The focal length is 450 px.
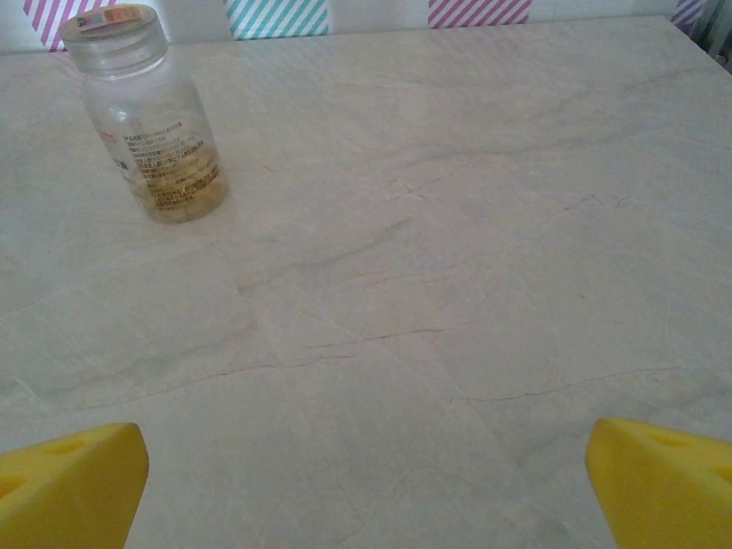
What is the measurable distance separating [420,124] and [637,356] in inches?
7.50

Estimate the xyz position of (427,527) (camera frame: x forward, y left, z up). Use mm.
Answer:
(144, -22, -81)

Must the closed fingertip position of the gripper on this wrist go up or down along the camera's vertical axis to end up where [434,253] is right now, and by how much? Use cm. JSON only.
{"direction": "up", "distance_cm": 4.6}

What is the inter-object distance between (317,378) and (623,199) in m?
0.188

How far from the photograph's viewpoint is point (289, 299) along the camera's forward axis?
207mm

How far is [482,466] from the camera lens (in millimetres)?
156

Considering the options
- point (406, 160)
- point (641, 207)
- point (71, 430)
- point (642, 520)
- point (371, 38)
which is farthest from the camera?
point (371, 38)

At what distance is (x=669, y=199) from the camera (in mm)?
237

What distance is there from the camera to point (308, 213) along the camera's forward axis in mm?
245

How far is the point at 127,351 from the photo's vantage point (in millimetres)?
194

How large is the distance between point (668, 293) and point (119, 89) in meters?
0.258

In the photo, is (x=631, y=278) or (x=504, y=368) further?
(x=631, y=278)

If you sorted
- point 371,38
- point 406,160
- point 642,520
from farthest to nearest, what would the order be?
point 371,38, point 406,160, point 642,520

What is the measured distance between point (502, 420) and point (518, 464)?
1.6cm

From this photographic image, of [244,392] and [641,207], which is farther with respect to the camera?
[641,207]

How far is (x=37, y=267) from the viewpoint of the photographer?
0.229 m

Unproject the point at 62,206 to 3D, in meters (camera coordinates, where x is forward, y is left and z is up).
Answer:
(0.261, 0.175, 0.041)

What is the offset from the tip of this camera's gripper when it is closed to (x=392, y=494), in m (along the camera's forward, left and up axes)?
(0.058, -0.009, -0.039)

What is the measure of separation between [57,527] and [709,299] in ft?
0.782

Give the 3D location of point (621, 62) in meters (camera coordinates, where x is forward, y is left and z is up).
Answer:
(0.337, -0.198, 0.162)

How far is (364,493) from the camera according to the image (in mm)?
152

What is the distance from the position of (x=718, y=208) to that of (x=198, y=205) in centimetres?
27.4

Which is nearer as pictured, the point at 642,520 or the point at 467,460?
the point at 642,520

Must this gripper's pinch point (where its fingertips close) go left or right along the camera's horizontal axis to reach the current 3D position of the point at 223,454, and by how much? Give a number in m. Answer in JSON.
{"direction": "left", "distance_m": 0.051}

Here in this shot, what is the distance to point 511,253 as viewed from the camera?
0.718ft

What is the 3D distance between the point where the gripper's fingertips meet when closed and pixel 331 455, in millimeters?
75

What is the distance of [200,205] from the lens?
0.243m
